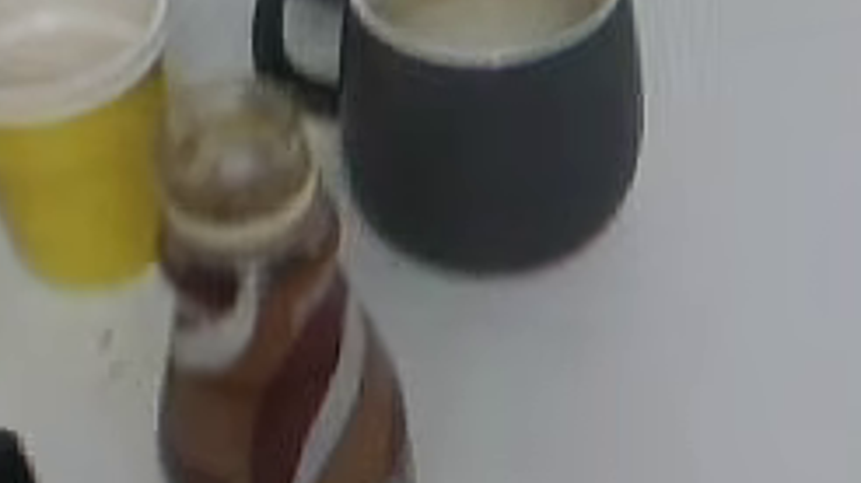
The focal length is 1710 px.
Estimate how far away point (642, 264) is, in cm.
49.7
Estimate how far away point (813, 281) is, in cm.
49.0
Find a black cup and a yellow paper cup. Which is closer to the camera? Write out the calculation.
Black cup: at (491, 68), depth ≈ 43.9 cm
Yellow paper cup: at (33, 36), depth ≈ 48.3 cm
Depths: 43.9 < 48.3
Closer: black cup
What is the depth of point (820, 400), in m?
0.46
